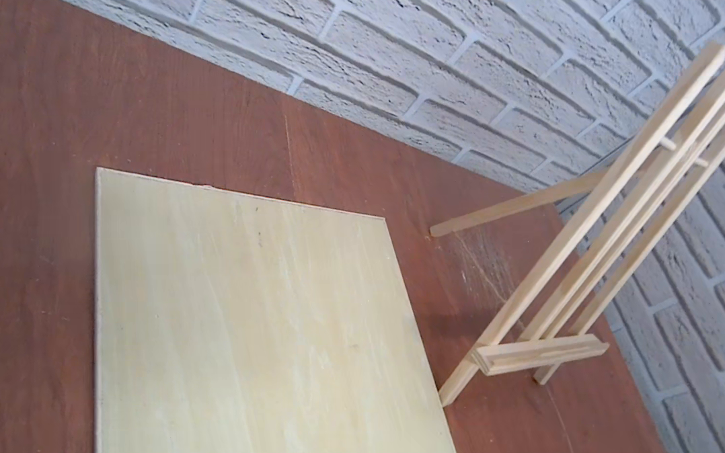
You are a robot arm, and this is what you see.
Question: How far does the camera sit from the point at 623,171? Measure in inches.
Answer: 13.9

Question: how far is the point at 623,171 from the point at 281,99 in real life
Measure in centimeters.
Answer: 37.2

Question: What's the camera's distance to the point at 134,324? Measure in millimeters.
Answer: 312

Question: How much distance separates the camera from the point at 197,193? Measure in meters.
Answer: 0.401

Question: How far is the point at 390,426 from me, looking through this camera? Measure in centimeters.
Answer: 39.3

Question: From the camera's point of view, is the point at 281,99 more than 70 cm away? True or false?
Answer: False

